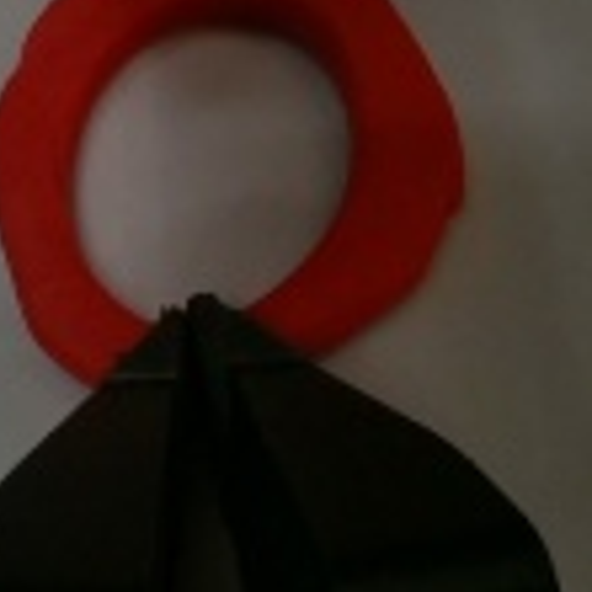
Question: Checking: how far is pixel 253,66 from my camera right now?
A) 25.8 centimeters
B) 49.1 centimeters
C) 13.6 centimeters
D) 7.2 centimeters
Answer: C

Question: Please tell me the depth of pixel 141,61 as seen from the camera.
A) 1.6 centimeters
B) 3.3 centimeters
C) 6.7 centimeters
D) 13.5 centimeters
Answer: D

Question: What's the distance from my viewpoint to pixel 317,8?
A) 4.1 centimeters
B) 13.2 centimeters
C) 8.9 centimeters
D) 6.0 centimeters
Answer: B

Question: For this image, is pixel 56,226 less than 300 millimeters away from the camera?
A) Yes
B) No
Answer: A

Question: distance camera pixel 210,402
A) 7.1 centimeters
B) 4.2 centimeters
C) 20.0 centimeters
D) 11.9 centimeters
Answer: D

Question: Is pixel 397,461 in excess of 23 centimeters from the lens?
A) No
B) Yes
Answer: A

